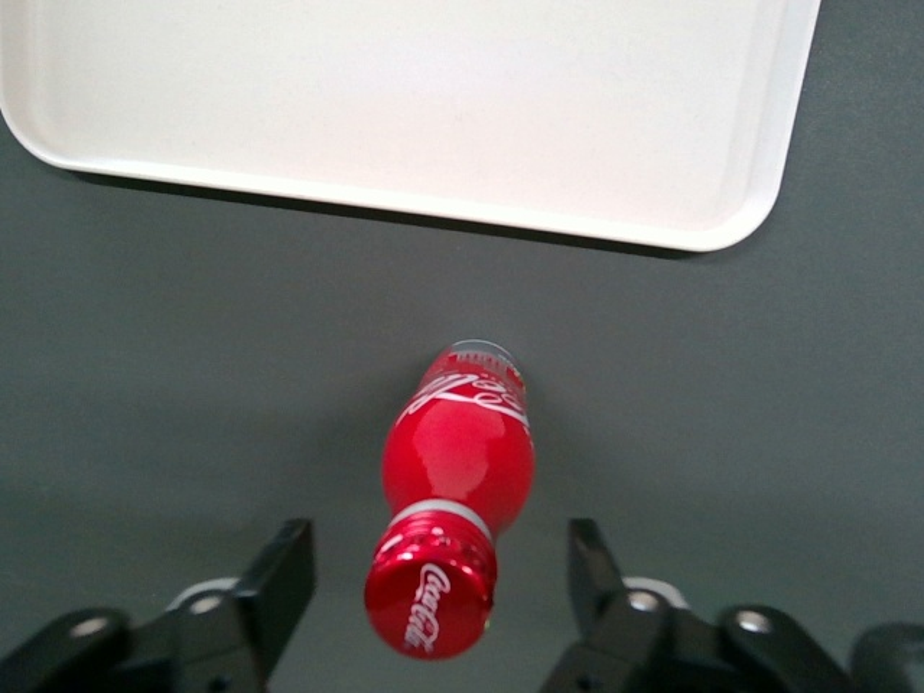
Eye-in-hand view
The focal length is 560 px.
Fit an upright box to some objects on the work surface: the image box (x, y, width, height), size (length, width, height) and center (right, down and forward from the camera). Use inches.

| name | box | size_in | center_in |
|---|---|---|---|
| red Coca-Cola bottle | [365, 341, 169, 319] | [1.8, 1.6, 7.2] | [0.0, 1.2, 8.0] |

